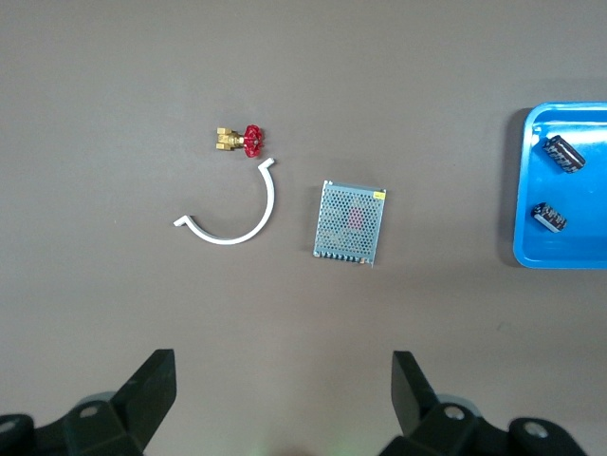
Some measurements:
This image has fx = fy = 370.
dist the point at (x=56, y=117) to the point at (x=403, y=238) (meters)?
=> ~0.628 meters
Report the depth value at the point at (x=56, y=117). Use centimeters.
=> Depth: 61.9 centimeters.
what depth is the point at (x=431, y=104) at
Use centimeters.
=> It's about 60.0 centimeters away.
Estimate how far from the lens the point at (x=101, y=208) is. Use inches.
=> Approximately 25.2 inches.
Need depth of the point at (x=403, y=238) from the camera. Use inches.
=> It's about 24.9 inches away.
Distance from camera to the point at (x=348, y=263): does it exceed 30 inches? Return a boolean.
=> false
